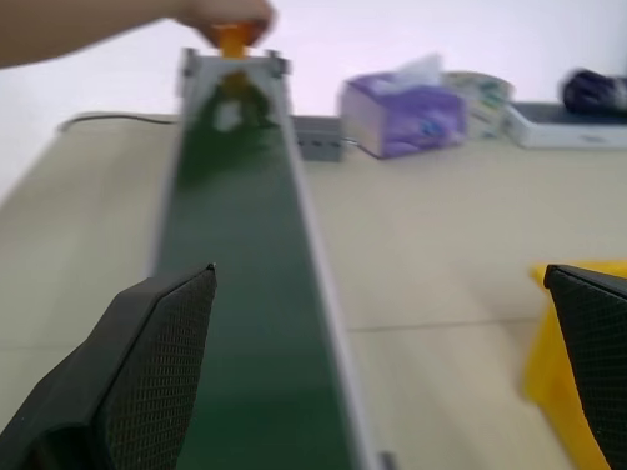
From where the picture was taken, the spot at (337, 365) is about 190 mm away.
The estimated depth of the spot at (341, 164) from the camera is 532 mm.
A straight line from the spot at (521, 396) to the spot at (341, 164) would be 320 mm long.
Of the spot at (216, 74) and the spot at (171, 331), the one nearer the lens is the spot at (171, 331).
